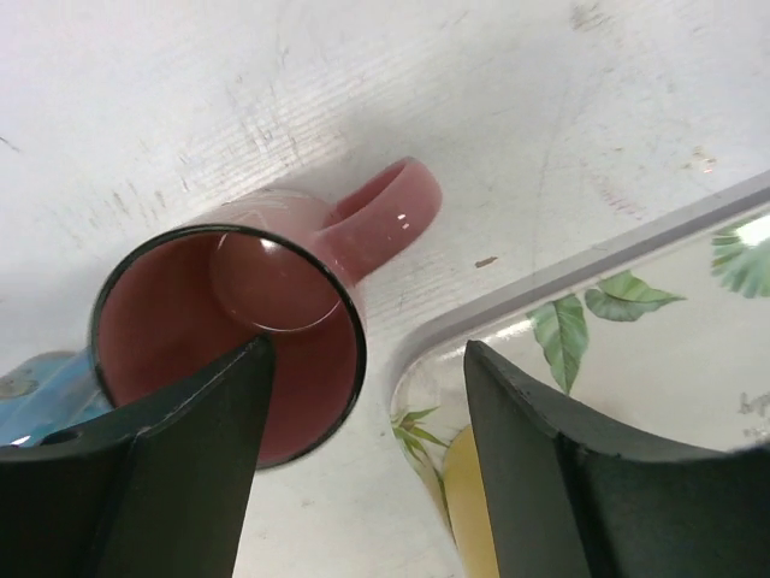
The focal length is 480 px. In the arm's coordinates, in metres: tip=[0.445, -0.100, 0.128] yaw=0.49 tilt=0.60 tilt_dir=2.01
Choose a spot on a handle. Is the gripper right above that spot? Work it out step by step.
Handle: pixel (380, 219)
Going straight down, the gripper lands at: (366, 346)
Error right in the image ≈ 0.005 m
Error up in the image ≈ 0.038 m
Image right, in the arm's axes = (cos(yaw), sin(yaw)) = (cos(0.49), sin(0.49)) = (0.882, 0.471)
Image up, in the arm's axes = (-sin(yaw), cos(yaw)) = (-0.471, 0.882)
Move = error right × image right + error up × image up = 0.005 × (0.882, 0.471) + 0.038 × (-0.471, 0.882) = (-0.013, 0.036) m
New position = tip + move = (0.445, -0.100) + (-0.013, 0.036) = (0.432, -0.064) m
Distance to move = √((-0.013)² + 0.036²) = 0.038 m
Lined up (within 0.02 m)? 0.038 ≥ 0.02, so no
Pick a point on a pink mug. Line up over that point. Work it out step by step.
Pink mug: pixel (273, 261)
Going straight down, the gripper lands at: (366, 346)
Error right in the image ≈ -0.050 m
Error up in the image ≈ 0.003 m
Image right, in the arm's axes = (cos(yaw), sin(yaw)) = (cos(0.49), sin(0.49)) = (0.882, 0.471)
Image up, in the arm's axes = (-sin(yaw), cos(yaw)) = (-0.471, 0.882)
Move = error right × image right + error up × image up = -0.050 × (0.882, 0.471) + 0.003 × (-0.471, 0.882) = (-0.046, -0.021) m
New position = tip + move = (0.445, -0.100) + (-0.046, -0.021) = (0.399, -0.121) m
Distance to move = √((-0.046)² + (-0.021)²) = 0.051 m
Lined up to begin with (within 0.02 m)? 0.051 ≥ 0.02, so no
